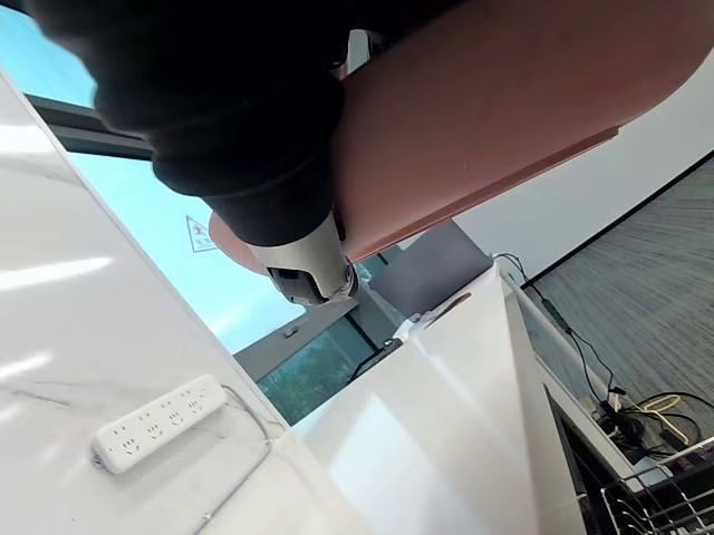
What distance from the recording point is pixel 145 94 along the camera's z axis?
0.04m

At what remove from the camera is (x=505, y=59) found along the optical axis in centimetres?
5.7

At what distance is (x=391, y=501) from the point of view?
16.5cm

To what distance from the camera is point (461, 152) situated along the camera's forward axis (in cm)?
6.7

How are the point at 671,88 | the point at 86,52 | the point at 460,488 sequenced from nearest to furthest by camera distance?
the point at 86,52 < the point at 671,88 < the point at 460,488

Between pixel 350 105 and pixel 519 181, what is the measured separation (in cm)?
4.0

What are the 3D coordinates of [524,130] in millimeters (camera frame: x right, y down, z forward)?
(33, -29, 64)

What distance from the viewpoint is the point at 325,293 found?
3.25 inches

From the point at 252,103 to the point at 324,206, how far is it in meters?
0.02

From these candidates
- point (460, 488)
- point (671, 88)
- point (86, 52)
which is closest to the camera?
point (86, 52)

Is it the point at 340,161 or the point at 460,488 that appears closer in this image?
the point at 340,161

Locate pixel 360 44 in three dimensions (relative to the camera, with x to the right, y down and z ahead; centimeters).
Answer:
(0.3, -5.9, 8.5)

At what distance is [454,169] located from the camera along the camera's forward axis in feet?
0.23

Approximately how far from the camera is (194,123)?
0.04 meters

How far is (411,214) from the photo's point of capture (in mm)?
76

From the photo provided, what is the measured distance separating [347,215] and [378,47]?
32mm

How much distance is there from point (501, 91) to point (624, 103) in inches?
0.95

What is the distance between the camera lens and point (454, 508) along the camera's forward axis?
0.429ft

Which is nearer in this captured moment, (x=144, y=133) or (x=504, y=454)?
(x=144, y=133)

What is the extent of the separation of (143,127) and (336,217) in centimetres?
4.0

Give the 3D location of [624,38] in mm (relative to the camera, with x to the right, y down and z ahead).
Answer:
(45, -40, 55)

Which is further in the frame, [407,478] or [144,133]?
[407,478]

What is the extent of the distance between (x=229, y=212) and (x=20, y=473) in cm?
25.8
